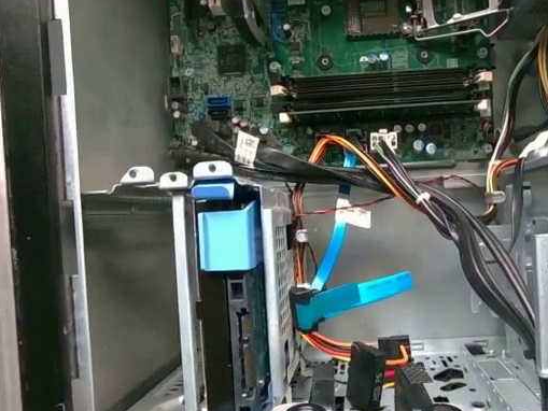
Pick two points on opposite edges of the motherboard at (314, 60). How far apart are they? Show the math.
Actual size ≈ 24.3 cm
Edges: (171, 60), (491, 60)
Size in pixels = 491 − 171 = 320 px
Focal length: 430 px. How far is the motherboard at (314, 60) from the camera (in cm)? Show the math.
Distance = focal length × actual size ÷ size in pixels = 430 × 24.3 ÷ 320 = 32.7 cm
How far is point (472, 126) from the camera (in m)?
0.32
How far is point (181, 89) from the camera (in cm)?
31.9
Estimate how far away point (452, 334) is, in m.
0.34
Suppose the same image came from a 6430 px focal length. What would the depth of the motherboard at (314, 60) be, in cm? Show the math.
Distance = focal length × actual size ÷ size in pixels = 6430 × 24.3 ÷ 320 = 488.3 cm
